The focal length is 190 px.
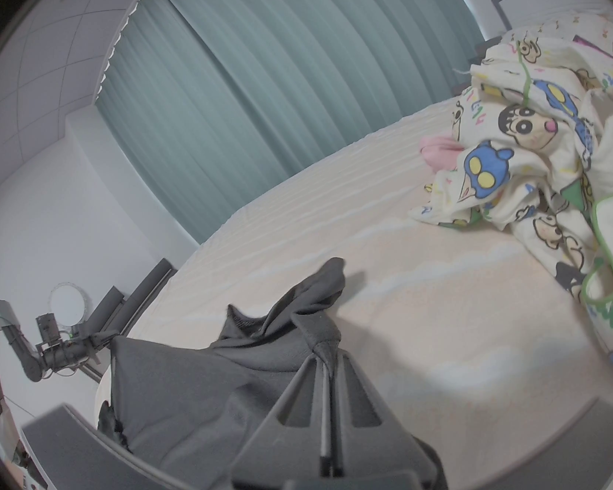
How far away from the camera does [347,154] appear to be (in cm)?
70.3

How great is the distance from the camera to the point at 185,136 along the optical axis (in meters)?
1.466

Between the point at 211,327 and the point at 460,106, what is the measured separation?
0.391 meters

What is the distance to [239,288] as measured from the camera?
0.304 metres

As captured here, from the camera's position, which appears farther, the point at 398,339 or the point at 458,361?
the point at 398,339

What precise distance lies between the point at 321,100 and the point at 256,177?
807 mm

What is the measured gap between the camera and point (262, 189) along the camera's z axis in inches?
64.00

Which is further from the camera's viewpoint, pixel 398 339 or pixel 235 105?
pixel 235 105

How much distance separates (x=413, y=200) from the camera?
0.673 ft

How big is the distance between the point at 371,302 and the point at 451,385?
0.260ft

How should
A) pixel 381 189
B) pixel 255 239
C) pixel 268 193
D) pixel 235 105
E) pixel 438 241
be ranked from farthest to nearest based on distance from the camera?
pixel 235 105 > pixel 268 193 > pixel 255 239 > pixel 381 189 > pixel 438 241

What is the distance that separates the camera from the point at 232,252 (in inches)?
20.37

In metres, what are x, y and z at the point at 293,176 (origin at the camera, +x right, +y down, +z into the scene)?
(-0.076, -0.388, 1.068)

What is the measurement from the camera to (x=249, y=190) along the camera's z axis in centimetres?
167.9

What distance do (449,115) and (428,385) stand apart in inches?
26.76

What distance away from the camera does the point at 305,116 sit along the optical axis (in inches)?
45.90

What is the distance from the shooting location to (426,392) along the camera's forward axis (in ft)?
0.229

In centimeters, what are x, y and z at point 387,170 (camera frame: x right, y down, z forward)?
(15.0, -14.0, 32.8)

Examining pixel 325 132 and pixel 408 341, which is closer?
pixel 408 341

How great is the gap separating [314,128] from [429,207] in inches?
51.18

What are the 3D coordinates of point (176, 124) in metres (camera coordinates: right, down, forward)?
(-1.187, -1.081, 1.396)

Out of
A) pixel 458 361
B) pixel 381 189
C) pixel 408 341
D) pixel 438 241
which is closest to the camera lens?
pixel 458 361

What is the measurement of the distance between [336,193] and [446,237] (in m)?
0.274
